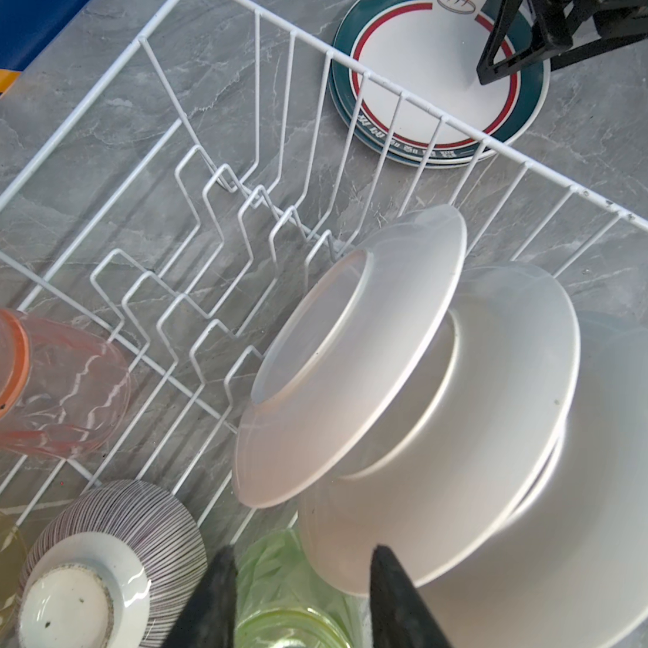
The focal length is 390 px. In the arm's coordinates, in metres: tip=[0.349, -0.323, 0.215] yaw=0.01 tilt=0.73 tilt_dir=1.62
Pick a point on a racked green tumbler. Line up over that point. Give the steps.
Racked green tumbler: at (290, 646)
Where the gripper would land: (311, 496)
Error right in the image ≈ -0.007 m
Error up in the image ≈ -0.047 m
Image right, in the arm's axes = (cos(yaw), sin(yaw)) = (cos(0.01), sin(0.01)) = (1.000, 0.010)
Image up, in the arm's axes = (-sin(yaw), cos(yaw)) = (-0.010, 1.000)
Move = error right · image right + error up · image up = -0.007 · (1.000, 0.010) + (-0.047) · (-0.010, 1.000) = (-0.007, -0.047) m
Goal = tip + move = (0.349, -0.323) + (-0.007, -0.047) = (0.342, -0.370) m
Length of the move = √((-0.007)² + (-0.047)²) = 0.048 m
Lined up before the move (within 0.02 m)? 0.048 ≥ 0.02, so no
